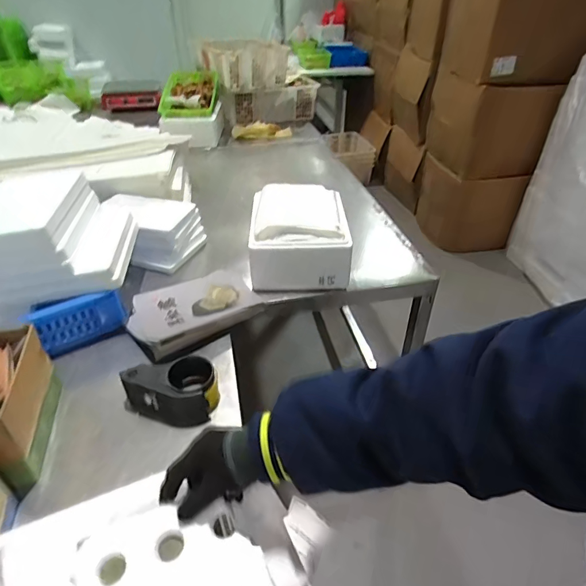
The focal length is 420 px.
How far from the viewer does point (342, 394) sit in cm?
39.6

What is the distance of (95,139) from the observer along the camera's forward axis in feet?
4.020

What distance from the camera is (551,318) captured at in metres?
0.318

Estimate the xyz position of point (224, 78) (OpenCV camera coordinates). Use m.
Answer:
(-0.261, -0.817, 1.602)

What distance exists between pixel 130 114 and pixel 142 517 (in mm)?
1995

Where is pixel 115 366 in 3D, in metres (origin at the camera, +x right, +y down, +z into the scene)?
(-0.359, 0.149, 0.850)

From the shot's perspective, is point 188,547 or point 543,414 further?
point 188,547

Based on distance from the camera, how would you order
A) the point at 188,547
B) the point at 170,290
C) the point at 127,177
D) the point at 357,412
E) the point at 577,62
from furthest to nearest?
the point at 577,62, the point at 127,177, the point at 170,290, the point at 188,547, the point at 357,412

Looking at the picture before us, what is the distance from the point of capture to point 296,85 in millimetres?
1720

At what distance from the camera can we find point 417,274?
101.6cm

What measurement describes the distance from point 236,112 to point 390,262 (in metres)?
0.965

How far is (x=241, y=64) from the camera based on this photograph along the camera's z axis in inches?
61.68

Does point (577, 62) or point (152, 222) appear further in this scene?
point (577, 62)

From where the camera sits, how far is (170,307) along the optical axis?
90.0 cm

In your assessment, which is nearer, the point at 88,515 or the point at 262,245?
the point at 88,515

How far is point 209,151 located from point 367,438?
1.487 m

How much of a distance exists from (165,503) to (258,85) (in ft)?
5.159

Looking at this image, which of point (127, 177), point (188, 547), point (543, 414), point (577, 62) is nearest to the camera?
point (543, 414)

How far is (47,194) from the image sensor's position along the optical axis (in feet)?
2.866

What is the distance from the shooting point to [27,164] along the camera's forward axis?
3.529 feet

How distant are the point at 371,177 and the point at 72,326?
229.9 centimetres

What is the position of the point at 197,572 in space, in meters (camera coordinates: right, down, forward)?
(-0.090, 0.266, 0.400)

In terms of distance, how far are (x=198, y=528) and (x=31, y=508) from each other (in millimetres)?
327
